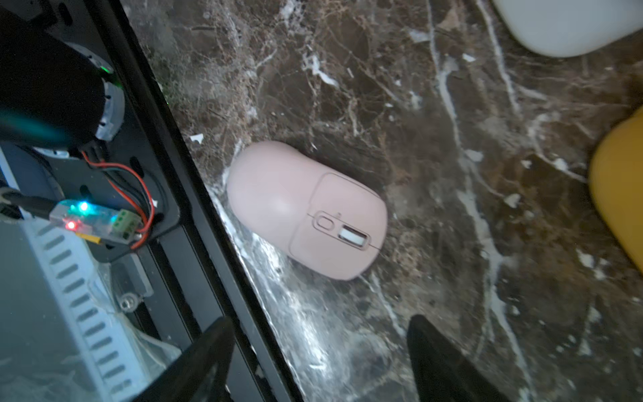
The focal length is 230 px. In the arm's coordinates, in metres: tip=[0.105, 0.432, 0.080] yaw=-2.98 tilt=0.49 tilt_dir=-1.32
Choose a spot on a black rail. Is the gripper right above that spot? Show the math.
Black rail: pixel (195, 209)
Where the gripper would land: (325, 278)
Gap right in the image ≈ -0.094 m
Gap up in the image ≈ 0.046 m
Image right, in the arm's axes = (cos(yaw), sin(yaw)) = (cos(-2.98), sin(-2.98)) = (-0.987, -0.161)
Image up, in the arm's axes = (-sin(yaw), cos(yaw)) = (0.161, -0.987)
Move = gap right · image right + gap up · image up = -0.094 · (-0.987, -0.161) + 0.046 · (0.161, -0.987) = (0.100, -0.030) m
New position = tip + move = (0.105, 0.432) + (0.100, -0.030) = (0.205, 0.402) m
Length of the move = √(0.100² + (-0.030)²) = 0.104 m
Lined up (within 0.02 m)? 0.104 ≥ 0.02, so no
